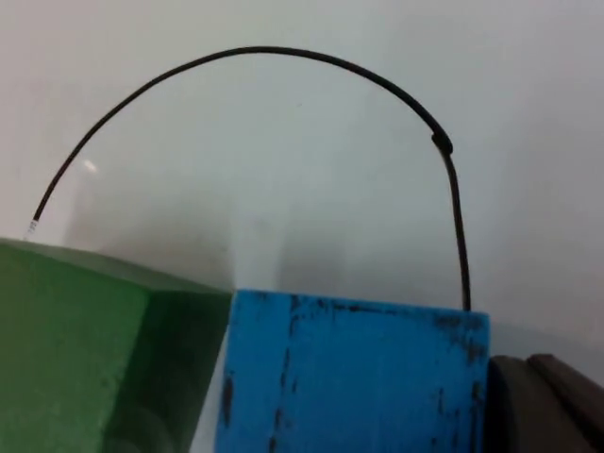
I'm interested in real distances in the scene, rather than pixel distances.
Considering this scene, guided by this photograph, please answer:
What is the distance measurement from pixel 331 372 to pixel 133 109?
0.12 meters

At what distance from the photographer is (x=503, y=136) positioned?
0.519 ft

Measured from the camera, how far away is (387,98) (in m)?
0.17

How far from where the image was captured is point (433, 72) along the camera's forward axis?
6.53 inches

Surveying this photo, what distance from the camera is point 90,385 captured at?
0.12m

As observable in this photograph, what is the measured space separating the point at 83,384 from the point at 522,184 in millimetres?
119

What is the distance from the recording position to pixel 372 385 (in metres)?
0.10

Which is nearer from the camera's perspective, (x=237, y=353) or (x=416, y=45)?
(x=237, y=353)

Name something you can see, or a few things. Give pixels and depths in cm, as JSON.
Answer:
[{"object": "green cube", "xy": [85, 348], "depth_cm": 12.1}, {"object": "blue cube", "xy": [348, 377], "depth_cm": 10.4}]

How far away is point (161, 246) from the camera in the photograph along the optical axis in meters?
0.18

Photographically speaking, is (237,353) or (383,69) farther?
(383,69)

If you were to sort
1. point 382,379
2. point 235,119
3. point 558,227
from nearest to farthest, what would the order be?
point 382,379
point 558,227
point 235,119

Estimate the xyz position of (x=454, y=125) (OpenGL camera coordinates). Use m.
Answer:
(0.043, 0.033, -0.162)

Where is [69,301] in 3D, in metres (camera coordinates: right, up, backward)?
(-0.049, -0.013, -0.124)

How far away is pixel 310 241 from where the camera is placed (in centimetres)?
16.6

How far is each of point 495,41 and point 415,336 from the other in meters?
0.10

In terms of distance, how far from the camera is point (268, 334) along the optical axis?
0.11 m
